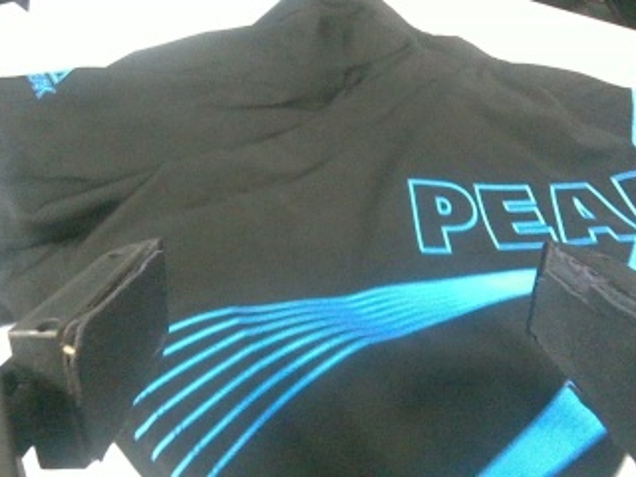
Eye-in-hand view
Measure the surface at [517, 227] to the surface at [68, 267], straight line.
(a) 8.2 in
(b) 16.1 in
(a)
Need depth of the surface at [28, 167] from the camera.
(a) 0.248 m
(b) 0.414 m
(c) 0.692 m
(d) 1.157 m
(a)
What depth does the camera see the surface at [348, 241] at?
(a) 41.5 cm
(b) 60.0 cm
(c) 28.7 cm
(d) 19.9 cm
(d)
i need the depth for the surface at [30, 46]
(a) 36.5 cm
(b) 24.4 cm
(a)
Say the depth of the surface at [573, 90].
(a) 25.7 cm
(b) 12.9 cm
(a)
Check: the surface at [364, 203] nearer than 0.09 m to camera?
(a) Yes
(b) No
(b)
